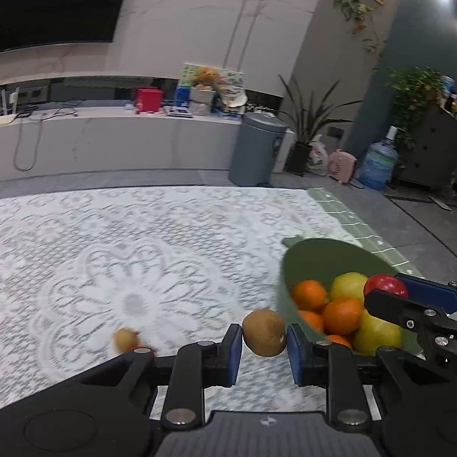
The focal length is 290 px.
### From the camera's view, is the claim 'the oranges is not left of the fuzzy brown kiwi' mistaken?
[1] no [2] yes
[1]

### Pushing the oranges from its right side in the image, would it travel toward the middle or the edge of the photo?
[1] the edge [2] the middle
[2]

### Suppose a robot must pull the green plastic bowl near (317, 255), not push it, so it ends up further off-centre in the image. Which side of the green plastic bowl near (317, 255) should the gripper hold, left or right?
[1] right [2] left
[1]

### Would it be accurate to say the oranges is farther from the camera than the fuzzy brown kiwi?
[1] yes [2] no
[1]

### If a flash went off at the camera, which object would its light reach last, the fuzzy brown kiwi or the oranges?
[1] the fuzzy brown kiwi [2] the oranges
[2]

